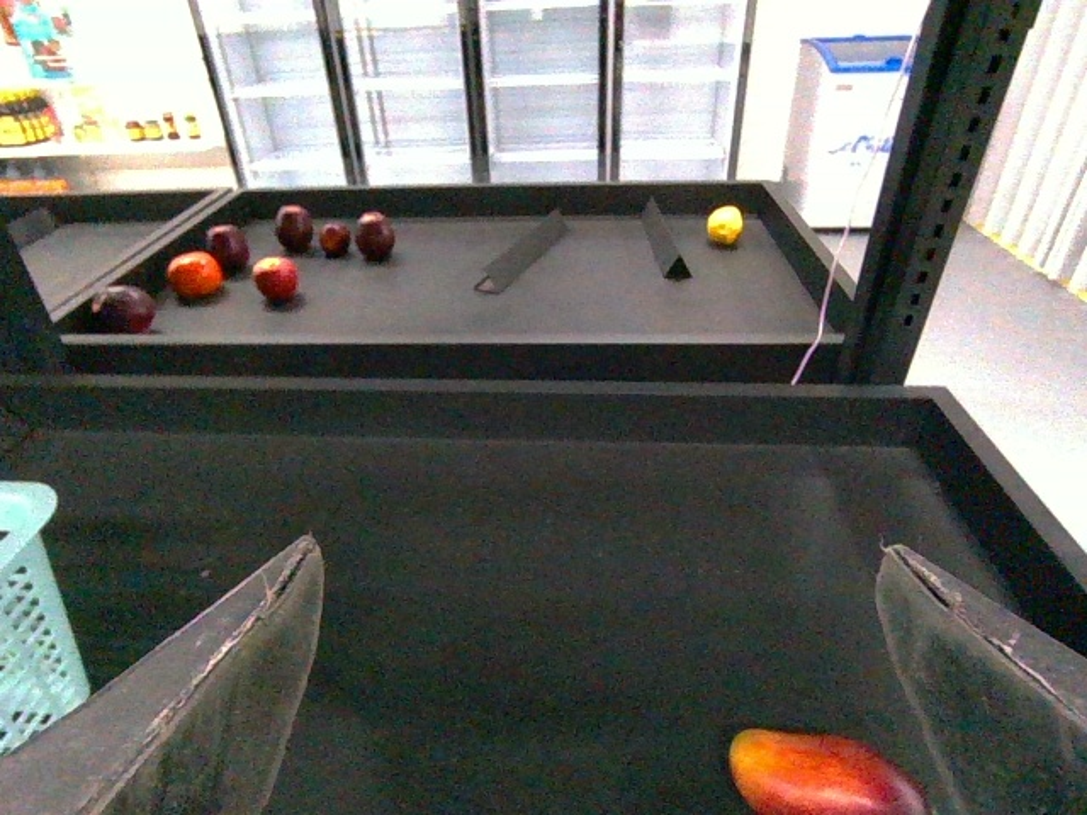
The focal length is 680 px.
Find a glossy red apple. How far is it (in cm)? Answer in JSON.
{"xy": [376, 238], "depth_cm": 131.9}
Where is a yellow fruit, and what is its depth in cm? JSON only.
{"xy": [726, 221], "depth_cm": 133.1}
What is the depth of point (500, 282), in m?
1.20
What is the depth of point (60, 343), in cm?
90.5
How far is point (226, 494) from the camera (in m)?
0.74
